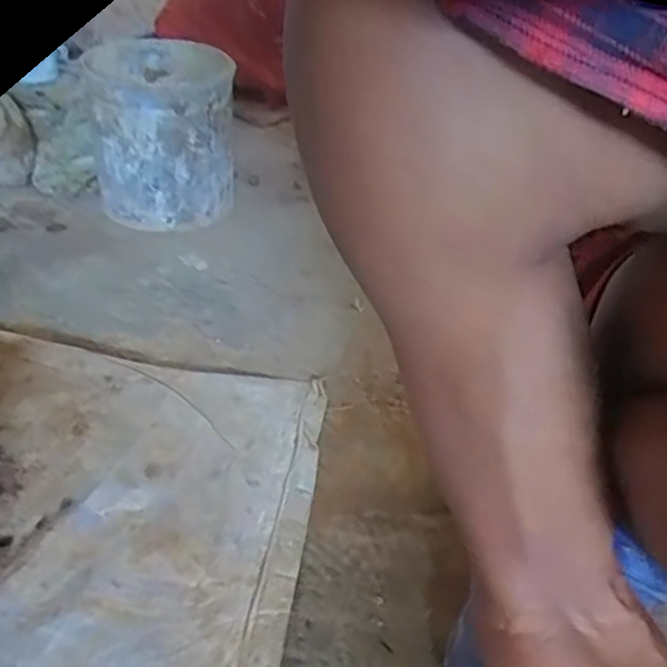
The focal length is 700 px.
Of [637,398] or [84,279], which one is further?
[84,279]

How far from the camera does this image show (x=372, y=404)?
0.643m

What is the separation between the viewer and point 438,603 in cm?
48.8

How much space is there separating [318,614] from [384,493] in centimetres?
11.6

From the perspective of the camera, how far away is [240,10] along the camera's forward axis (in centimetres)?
100.3

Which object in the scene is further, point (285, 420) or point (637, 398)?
point (285, 420)

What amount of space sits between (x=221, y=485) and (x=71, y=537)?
0.114 meters

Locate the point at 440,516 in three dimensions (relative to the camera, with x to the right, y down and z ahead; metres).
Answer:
(0.082, 0.141, 0.539)

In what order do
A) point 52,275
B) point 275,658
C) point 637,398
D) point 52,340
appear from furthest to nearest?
point 52,275 → point 52,340 → point 275,658 → point 637,398

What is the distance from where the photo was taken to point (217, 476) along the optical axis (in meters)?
0.555

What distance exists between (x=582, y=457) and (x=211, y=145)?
2.288ft

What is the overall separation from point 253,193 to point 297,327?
24.4 cm

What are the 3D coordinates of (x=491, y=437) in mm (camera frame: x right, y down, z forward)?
(58, 38, 256)

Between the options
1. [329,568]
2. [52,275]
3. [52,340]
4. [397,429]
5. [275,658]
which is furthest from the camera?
[52,275]

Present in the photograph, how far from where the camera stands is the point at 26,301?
0.742 meters

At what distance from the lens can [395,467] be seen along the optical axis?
582 mm

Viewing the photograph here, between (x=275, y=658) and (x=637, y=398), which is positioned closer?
(x=637, y=398)

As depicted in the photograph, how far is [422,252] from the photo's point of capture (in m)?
0.222

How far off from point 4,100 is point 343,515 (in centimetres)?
70.9

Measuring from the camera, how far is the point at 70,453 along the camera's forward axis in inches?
22.46

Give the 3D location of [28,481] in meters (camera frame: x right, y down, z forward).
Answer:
(-0.242, 0.118, 0.557)

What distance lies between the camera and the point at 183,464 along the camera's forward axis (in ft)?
1.865

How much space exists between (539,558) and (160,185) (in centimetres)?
66.8
